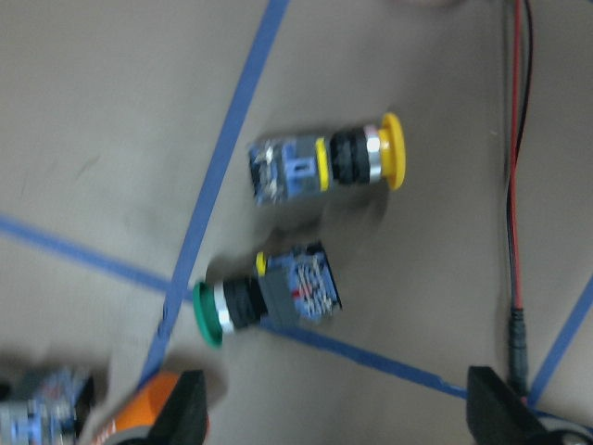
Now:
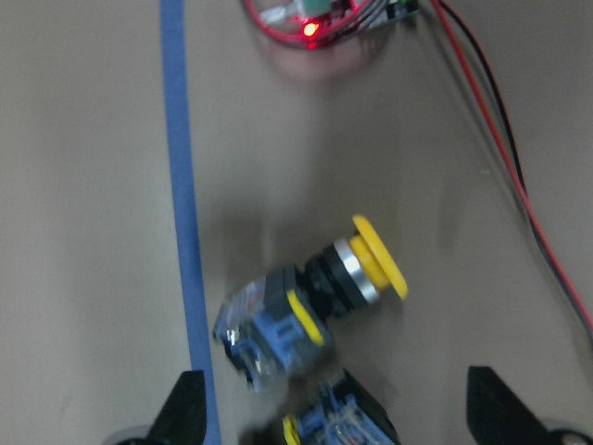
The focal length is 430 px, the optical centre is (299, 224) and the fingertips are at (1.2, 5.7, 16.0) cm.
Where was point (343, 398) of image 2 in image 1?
[313, 252]
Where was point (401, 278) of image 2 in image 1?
[403, 173]
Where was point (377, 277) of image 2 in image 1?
[387, 163]
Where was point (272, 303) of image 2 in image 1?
[301, 144]
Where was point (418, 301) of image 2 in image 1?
[398, 213]
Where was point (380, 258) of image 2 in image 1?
[397, 147]
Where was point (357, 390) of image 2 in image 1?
[325, 253]
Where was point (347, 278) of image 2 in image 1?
[365, 154]
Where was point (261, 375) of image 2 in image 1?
[266, 196]
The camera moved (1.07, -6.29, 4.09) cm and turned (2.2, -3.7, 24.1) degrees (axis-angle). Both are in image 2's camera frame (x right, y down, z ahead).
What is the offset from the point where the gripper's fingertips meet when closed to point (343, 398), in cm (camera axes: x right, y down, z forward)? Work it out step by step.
Same point in image 1: (313, 252)
Lens distortion: small
Corrected for the turn = (313, 252) rotated by (-2.2, 3.7, -24.1) degrees = (354, 254)
Parallax in y = 254 − 398 = -144 px
Pixels from centre = 254 − 224 = 30 px
Depth = (focal length × move down − pixels from centre × move ahead) ÷ parallax = (430 × (-6.29) − 30 × 4.09) ÷ (-144) = (-2704.7 − 122.7) ÷ (-144) = -2827.4 ÷ (-144) = 19.6 cm
Right of the camera = (x − centre x) × depth ÷ focal length = (343 − 299) × 19.6 ÷ 430 = 2.0 cm
Down from the camera = (y − centre y) × depth ÷ focal length = (398 − 224) × 19.6 ÷ 430 = 7.9 cm
From the fingertips = (right, down, depth) − fingertips = (2.0, 7.9, 19.6) − (1.2, 5.7, 16.0) = (0.8, 2.2, 3.6) cm
Is that point where the fingertips would close? no
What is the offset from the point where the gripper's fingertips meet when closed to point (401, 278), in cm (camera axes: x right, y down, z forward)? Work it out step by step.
Same point in image 1: (403, 173)
Lens distortion: small
Corrected for the turn = (403, 173) rotated by (-2.2, 3.7, -24.1) degrees = (404, 144)
Parallax in y = 144 − 278 = -134 px
Pixels from centre = 144 − 224 = -80 px
Depth = (focal length × move down − pixels from centre × move ahead) ÷ parallax = (430 × (-6.29) − (-80) × 4.09) ÷ (-134) = (-2704.7 − (-327.2)) ÷ (-134) = -2377.5 ÷ (-134) = 17.7 cm
Right of the camera = (x − centre x) × depth ÷ focal length = (401 − 299) × 17.7 ÷ 430 = 4.2 cm
Down from the camera = (y − centre y) × depth ÷ focal length = (278 − 224) × 17.7 ÷ 430 = 2.2 cm
From the fingertips = (right, down, depth) − fingertips = (4.2, 2.2, 17.7) − (1.2, 5.7, 16.0) = (3.0, -3.5, 1.7) cm
Is that point where the fingertips would close? no
